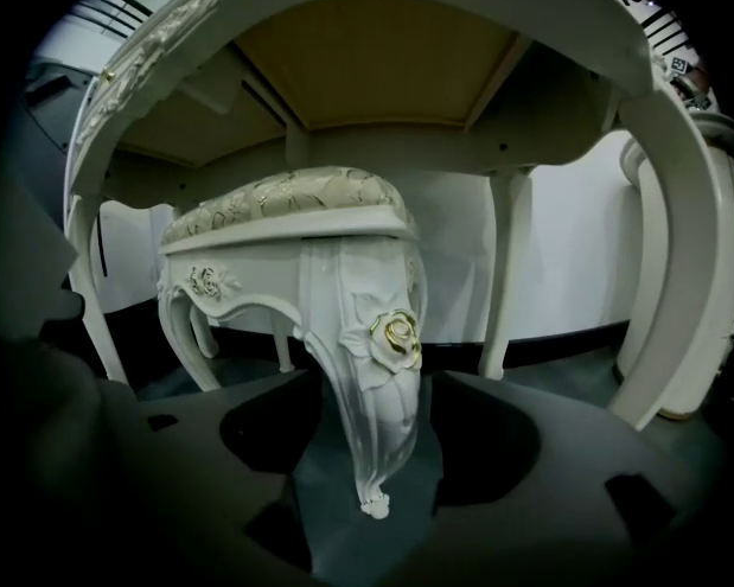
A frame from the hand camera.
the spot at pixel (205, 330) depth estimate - 50 centimetres
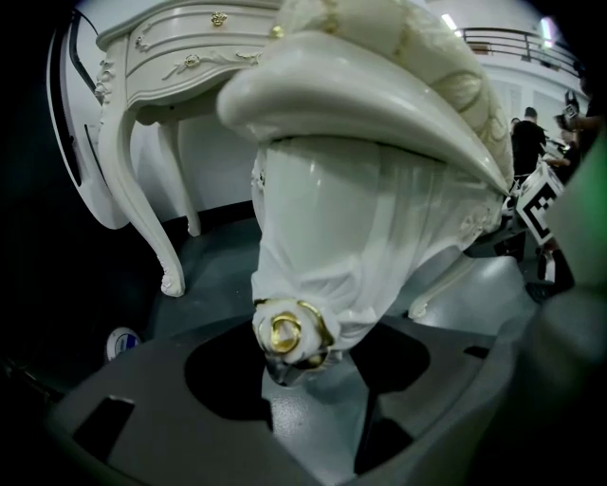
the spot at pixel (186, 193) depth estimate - 41 centimetres
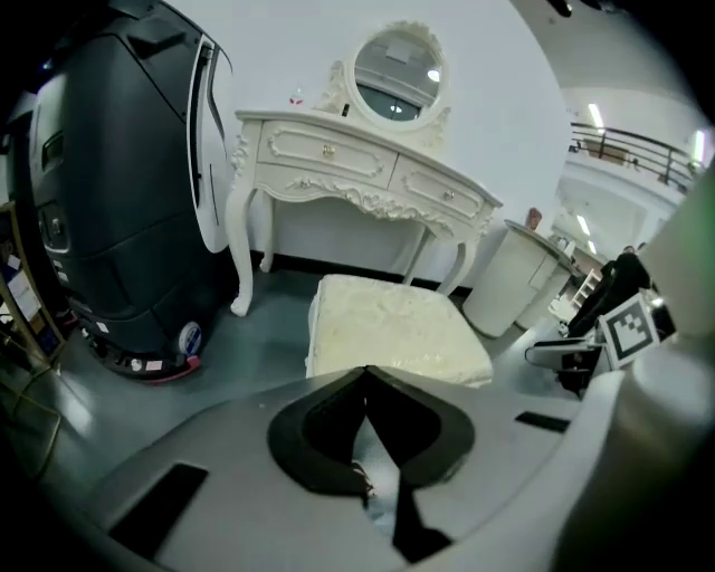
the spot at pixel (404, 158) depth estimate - 44 centimetres
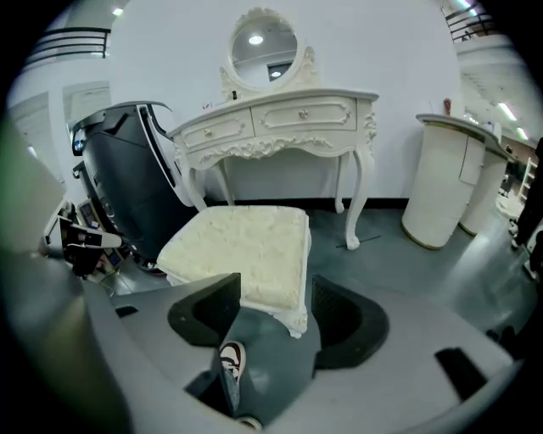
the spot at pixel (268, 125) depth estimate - 45 centimetres
